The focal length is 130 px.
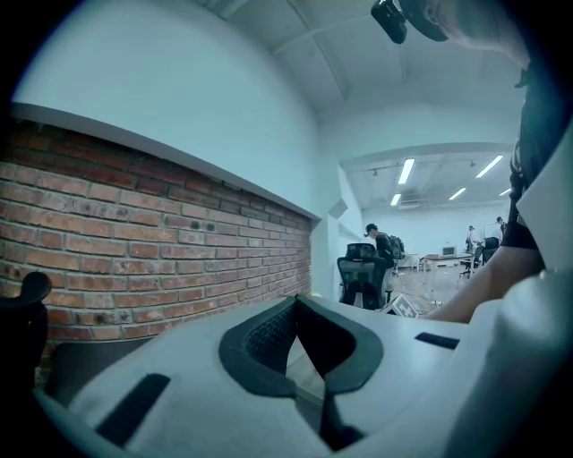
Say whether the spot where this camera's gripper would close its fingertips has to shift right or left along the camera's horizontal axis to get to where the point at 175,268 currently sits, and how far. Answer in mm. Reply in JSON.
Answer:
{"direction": "left", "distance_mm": 454}

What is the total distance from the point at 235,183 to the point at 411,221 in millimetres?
6051

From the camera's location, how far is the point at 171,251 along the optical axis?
1.388 feet

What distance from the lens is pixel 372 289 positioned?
1185 mm

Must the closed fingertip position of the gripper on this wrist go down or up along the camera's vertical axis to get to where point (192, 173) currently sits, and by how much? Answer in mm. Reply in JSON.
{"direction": "up", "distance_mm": 298}

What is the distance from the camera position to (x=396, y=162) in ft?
8.424

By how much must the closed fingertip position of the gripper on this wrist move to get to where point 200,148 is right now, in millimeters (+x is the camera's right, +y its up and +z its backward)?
(-340, 355, -302)

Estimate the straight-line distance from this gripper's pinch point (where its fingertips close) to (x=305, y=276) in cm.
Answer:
125.3

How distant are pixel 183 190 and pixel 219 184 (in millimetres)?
185

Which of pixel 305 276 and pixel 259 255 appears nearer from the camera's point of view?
pixel 259 255

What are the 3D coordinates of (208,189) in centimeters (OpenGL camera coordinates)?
(-38.3, 18.8, -56.9)

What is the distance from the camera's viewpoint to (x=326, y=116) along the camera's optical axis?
5.188 ft

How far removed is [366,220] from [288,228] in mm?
5026

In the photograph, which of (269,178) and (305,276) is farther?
(305,276)

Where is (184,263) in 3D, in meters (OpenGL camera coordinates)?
(-0.424, -0.140, -0.462)

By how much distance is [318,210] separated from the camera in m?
1.317

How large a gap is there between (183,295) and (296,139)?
132.5cm

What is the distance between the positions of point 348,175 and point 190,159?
11.734 feet

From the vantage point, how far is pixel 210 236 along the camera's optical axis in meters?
0.571

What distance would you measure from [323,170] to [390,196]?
4279 millimetres

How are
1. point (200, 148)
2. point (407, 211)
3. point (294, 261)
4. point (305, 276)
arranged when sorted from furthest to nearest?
point (407, 211) > point (305, 276) > point (294, 261) > point (200, 148)

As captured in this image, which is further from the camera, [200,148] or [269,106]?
[269,106]

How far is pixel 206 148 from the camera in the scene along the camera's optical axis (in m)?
0.431

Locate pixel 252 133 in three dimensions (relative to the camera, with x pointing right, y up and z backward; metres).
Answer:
(-0.199, 0.521, -0.637)

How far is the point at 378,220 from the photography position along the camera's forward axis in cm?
481.8

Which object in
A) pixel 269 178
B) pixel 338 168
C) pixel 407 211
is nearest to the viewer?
pixel 269 178

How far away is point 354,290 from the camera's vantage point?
1279mm
